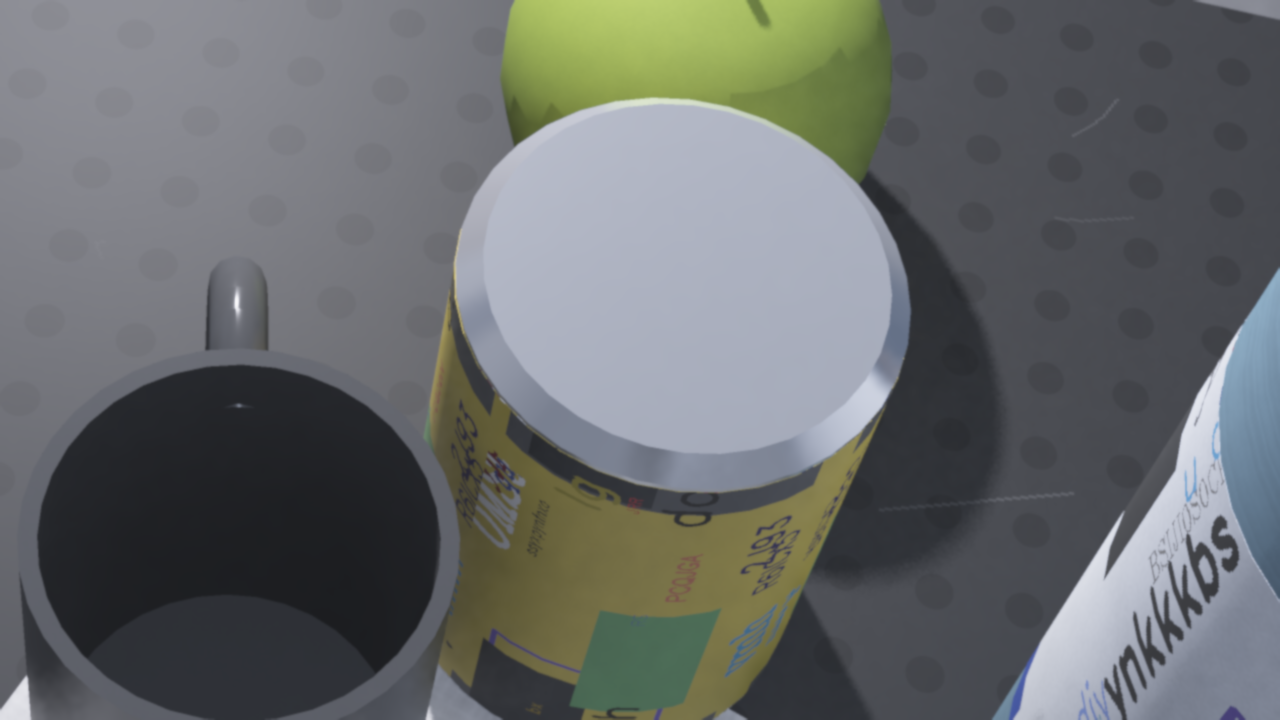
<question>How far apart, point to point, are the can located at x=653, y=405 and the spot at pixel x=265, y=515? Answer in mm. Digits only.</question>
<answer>94</answer>
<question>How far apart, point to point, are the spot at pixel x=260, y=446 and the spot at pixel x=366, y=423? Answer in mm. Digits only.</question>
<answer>28</answer>
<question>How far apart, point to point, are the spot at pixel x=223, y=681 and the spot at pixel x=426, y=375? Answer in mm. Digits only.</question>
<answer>79</answer>
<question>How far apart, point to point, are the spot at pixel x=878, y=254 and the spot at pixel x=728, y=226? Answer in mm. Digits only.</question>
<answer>25</answer>
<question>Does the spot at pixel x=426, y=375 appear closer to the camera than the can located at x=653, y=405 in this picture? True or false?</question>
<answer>False.</answer>
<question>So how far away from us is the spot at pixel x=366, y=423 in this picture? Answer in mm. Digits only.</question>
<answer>460</answer>
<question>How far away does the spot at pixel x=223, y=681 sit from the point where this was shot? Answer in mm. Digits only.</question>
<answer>518</answer>
